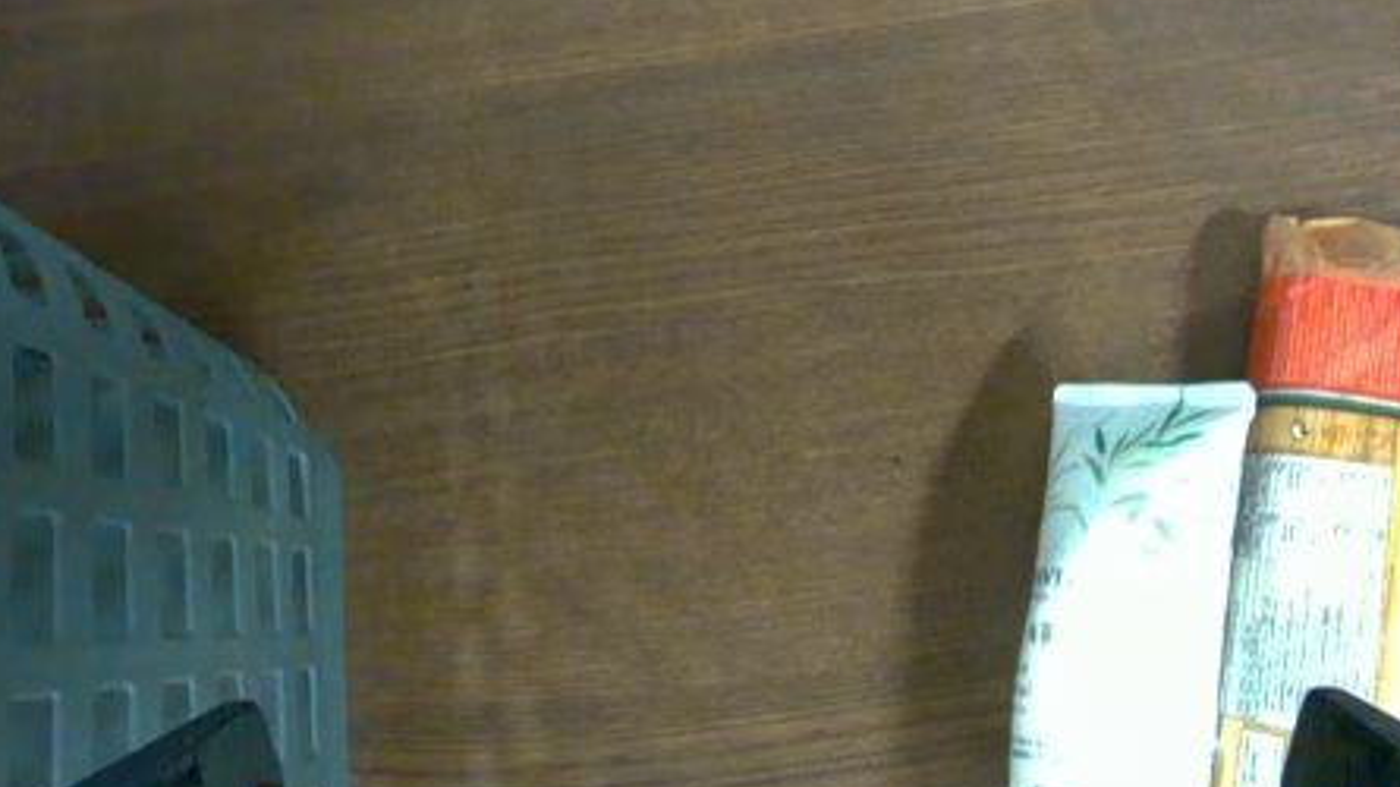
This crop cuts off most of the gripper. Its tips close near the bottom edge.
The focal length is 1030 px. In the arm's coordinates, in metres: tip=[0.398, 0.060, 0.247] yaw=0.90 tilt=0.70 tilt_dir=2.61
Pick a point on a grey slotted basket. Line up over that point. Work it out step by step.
Grey slotted basket: at (64, 565)
Going straight down, the gripper lands at: (876, 673)
Error right in the image ≈ -0.165 m
Error up in the image ≈ 0.025 m
Image right, in the arm's axes = (cos(yaw), sin(yaw)) = (cos(0.90), sin(0.90)) = (0.622, 0.783)
Image up, in the arm's axes = (-sin(yaw), cos(yaw)) = (-0.783, 0.622)
Move = error right * image right + error up * image up = -0.165 * (0.622, 0.783) + 0.025 * (-0.783, 0.622) = (-0.122, -0.114) m
New position = tip + move = (0.398, 0.060) + (-0.122, -0.114) = (0.276, -0.054) m
Distance to move = sqrt((-0.122)^2 + (-0.114)^2) = 0.167 m
Already lined up (within 0.02 m)? 0.167 >= 0.02, so no
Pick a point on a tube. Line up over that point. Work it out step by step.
Tube: at (1118, 668)
Going straight down, the gripper lands at: (876, 673)
Error right in the image ≈ 0.072 m
Error up in the image ≈ 0.003 m
Image right, in the arm's axes = (cos(yaw), sin(yaw)) = (cos(0.90), sin(0.90)) = (0.622, 0.783)
Image up, in the arm's axes = (-sin(yaw), cos(yaw)) = (-0.783, 0.622)
Move = error right * image right + error up * image up = 0.072 * (0.622, 0.783) + 0.003 * (-0.783, 0.622) = (0.042, 0.058) m
New position = tip + move = (0.398, 0.060) + (0.042, 0.058) = (0.440, 0.118) m
Distance to move = sqrt(0.042^2 + 0.058^2) = 0.072 m
Already lined up (within 0.02 m)? 0.072 >= 0.02, so no
